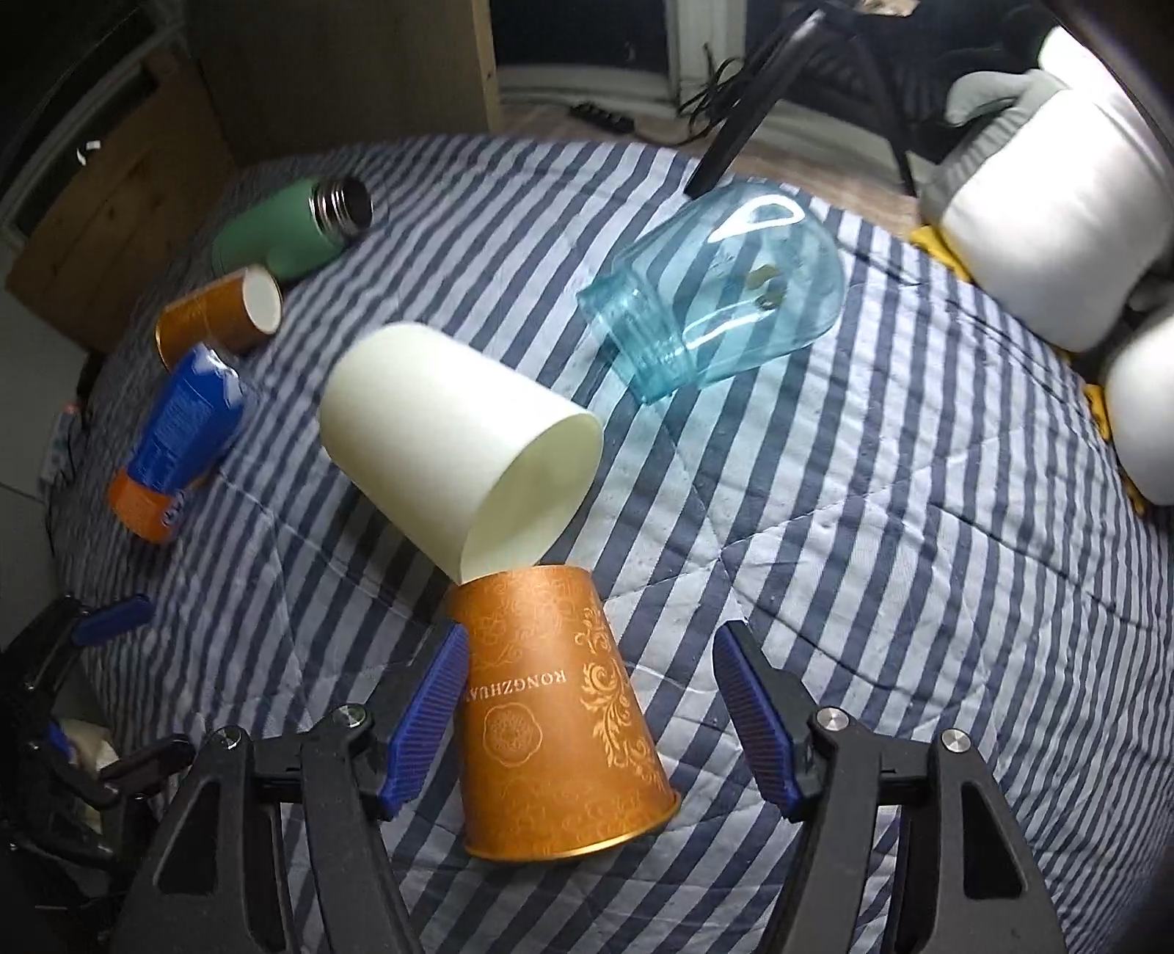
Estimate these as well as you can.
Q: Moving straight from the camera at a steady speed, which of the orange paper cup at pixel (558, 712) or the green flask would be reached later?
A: the green flask
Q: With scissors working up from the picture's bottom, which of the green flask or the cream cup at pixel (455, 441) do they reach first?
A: the cream cup
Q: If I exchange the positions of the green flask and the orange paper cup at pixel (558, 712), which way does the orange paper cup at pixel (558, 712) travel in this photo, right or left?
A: left
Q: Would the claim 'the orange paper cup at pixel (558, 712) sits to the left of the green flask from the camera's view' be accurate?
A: no
